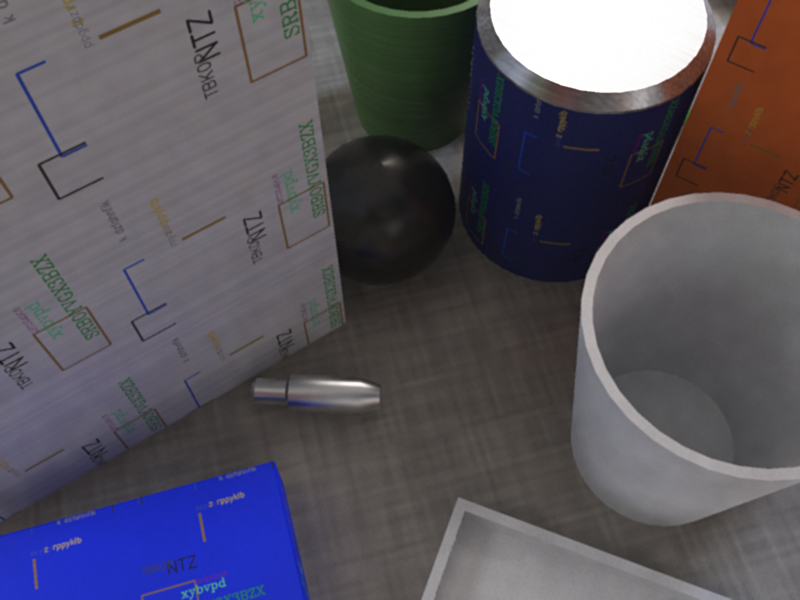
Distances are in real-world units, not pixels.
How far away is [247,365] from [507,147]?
122mm

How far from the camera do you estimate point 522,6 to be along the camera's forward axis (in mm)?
275

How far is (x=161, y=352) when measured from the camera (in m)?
0.284

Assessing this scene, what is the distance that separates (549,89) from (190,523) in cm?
17.4

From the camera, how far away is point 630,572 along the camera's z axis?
289 millimetres

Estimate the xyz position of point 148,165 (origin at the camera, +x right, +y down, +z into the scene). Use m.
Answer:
(-0.061, -0.032, 0.215)

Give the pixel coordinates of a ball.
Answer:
(388, 209)

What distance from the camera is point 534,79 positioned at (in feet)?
0.862

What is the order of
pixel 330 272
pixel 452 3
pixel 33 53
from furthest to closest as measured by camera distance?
pixel 452 3, pixel 330 272, pixel 33 53

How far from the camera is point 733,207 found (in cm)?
25.9

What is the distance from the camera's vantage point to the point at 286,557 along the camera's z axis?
27.8cm

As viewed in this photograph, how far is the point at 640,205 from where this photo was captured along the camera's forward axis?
320 mm

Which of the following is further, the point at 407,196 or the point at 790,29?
the point at 407,196

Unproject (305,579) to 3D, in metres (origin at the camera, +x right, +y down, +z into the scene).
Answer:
(-0.032, 0.093, 0.298)

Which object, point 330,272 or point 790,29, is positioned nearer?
point 790,29

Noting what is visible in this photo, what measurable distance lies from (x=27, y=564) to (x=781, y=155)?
26.2 centimetres

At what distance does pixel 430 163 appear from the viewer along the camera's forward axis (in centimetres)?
32.2

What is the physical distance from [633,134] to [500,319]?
101mm
